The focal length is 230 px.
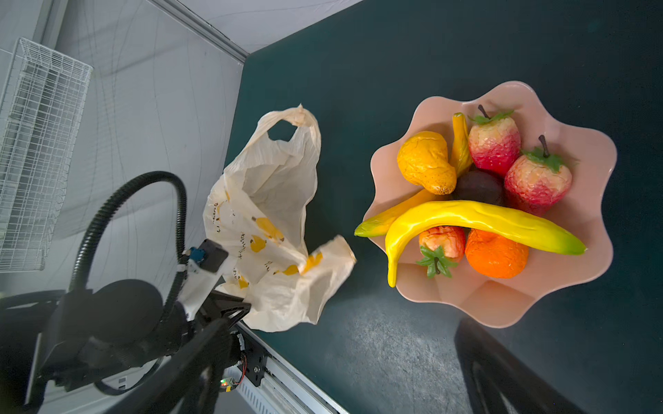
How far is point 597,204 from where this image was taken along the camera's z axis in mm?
209

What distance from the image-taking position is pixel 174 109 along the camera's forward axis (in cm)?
66.3

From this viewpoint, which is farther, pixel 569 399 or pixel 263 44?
pixel 263 44

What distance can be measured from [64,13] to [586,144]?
0.933 m

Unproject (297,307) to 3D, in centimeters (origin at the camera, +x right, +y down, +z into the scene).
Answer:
(-5.3, 14.3, 34.7)

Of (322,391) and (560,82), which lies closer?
(560,82)

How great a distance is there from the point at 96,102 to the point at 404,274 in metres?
0.767

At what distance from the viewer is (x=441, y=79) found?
0.371 metres

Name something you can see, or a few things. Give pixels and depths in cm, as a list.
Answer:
- pear-shaped yellow fruit (426, 162): 28.3 cm

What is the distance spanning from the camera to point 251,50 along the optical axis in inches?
30.66

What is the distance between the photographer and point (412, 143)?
29.1cm

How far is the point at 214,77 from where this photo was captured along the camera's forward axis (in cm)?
73.0

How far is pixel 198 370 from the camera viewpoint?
0.079m

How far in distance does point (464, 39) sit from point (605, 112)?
0.664 feet

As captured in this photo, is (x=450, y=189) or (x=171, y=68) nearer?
(x=450, y=189)

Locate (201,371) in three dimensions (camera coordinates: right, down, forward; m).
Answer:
(-0.046, 0.055, 0.082)

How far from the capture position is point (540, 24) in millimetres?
304

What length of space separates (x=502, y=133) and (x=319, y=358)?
1.390 feet
